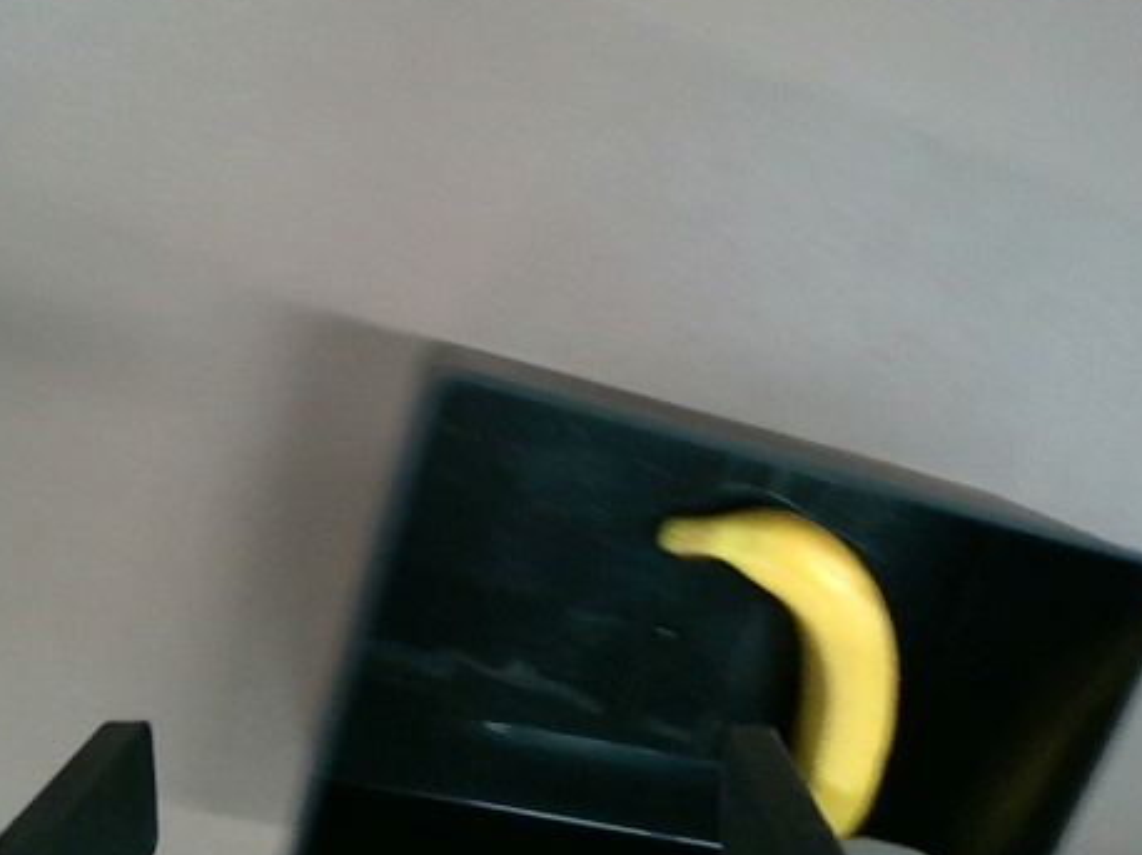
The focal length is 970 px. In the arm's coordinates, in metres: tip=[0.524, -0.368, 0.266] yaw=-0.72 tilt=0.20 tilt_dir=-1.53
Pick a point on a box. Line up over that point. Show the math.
Box: at (542, 629)
Where the gripper would land: (391, 415)
Error right in the image ~ 0.067 m
Error up in the image ~ -0.108 m
Image right, in the arm's axes = (cos(yaw), sin(yaw)) = (cos(-0.72), sin(-0.72)) = (0.752, -0.659)
Image up, in the arm's axes = (-sin(yaw), cos(yaw)) = (0.659, 0.752)
Move = error right * image right + error up * image up = 0.067 * (0.752, -0.659) + (-0.108) * (0.659, 0.752) = (-0.021, -0.125) m
Target = tip + move = (0.524, -0.368) + (-0.021, -0.125) = (0.503, -0.493) m
Distance to move = sqrt((-0.021)**2 + (-0.125)**2) = 0.127 m
Lined up before moving (within 0.02 m)? 0.127 >= 0.02, so no
